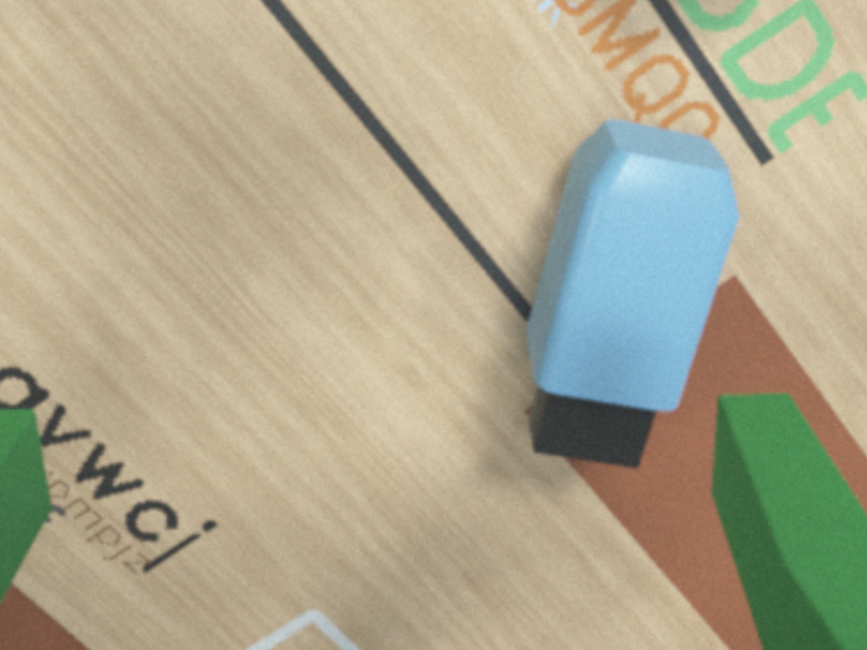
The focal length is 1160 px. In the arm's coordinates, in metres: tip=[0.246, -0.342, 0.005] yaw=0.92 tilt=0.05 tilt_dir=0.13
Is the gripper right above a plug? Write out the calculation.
Plug: at (625, 287)
Going straight down, the gripper lands at: (395, 199)
Offset right in the image ≈ 0.033 m
Offset up in the image ≈ -0.007 m
Image right, in the arm's axes = (cos(yaw), sin(yaw)) = (cos(0.92), sin(0.92)) = (0.606, 0.796)
Image up, in the arm's axes = (-sin(yaw), cos(yaw)) = (-0.796, 0.606)
Move = offset right · image right + offset up · image up = 0.033 · (0.606, 0.796) + (-0.007) · (-0.796, 0.606) = (0.026, 0.022) m
New position = tip + move = (0.246, -0.342) + (0.026, 0.022) = (0.272, -0.320) m
Distance to move = √(0.026² + 0.022²) = 0.034 m
Lined up (within 0.02 m)? 0.034 ≥ 0.02, so no
